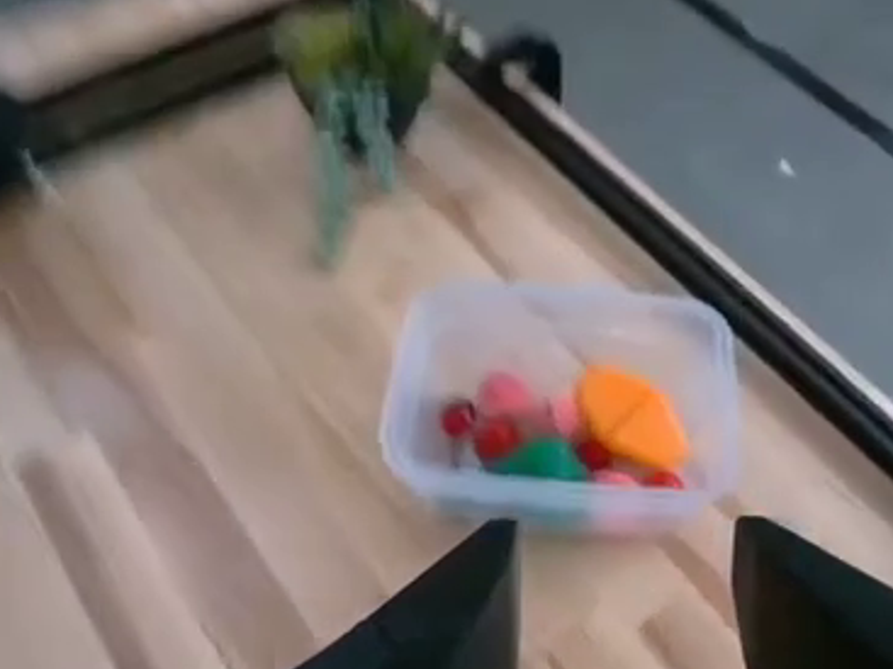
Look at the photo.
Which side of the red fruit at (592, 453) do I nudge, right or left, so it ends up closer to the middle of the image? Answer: right
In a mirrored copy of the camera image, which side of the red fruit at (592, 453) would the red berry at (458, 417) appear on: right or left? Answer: right
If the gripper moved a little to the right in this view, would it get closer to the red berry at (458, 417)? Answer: no
